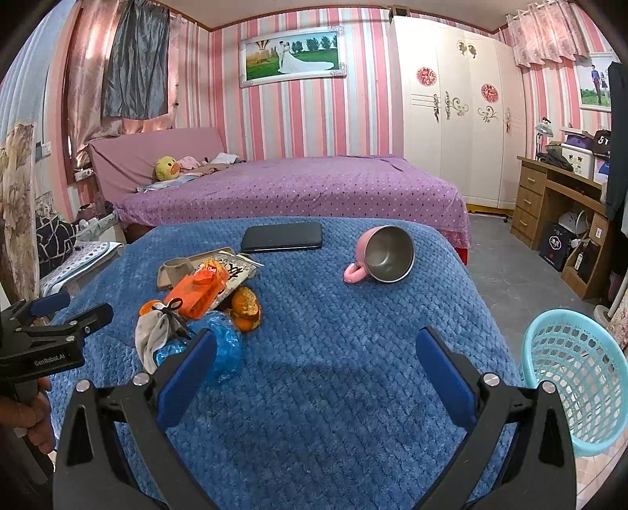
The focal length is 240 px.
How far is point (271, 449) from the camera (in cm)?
14.1
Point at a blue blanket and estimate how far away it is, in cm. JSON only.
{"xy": [332, 415], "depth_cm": 16.9}
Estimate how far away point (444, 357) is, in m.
0.079
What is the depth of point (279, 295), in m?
0.324
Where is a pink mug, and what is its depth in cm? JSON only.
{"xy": [384, 250], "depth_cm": 35.1}
